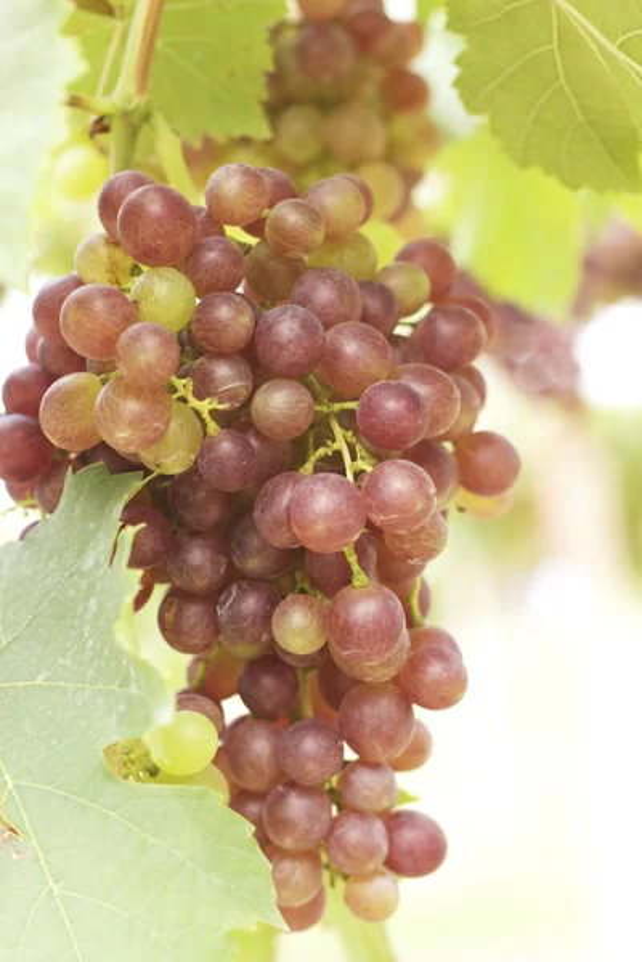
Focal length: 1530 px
the single grape @ [71, 411] z distance from camera:
350 mm.
depth of the grape stem @ [196, 404]:
344 mm.
depth of the green grape @ [175, 443]:
347 mm.
camera range to the surface at [331, 374]:
360 mm.
spatial distance the green grape @ [175, 443] to the single grape @ [71, 411]:
26 mm.
the surface at [633, 4] depth value:
367 mm.
the surface at [641, 69] z distance from camera:
379 mm.
the surface at [114, 606] observed depth:
334 mm.
